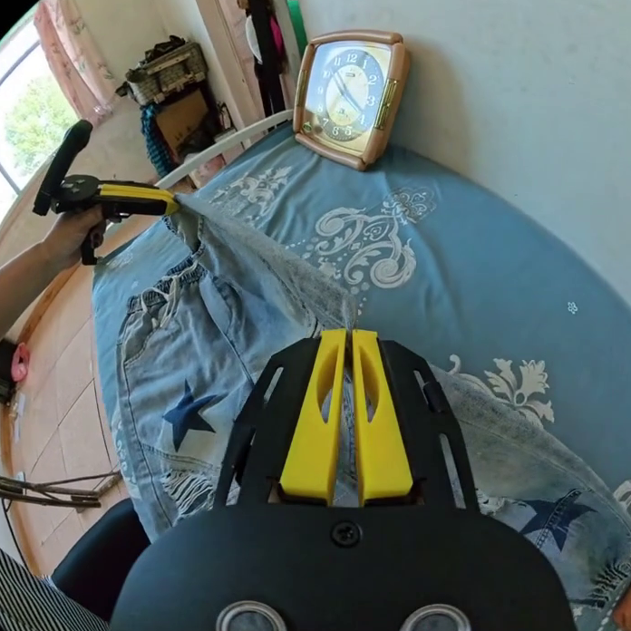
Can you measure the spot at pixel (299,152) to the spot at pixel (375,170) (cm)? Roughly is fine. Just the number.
30

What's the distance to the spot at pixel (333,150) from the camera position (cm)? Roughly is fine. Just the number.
69

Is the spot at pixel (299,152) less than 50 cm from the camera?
no

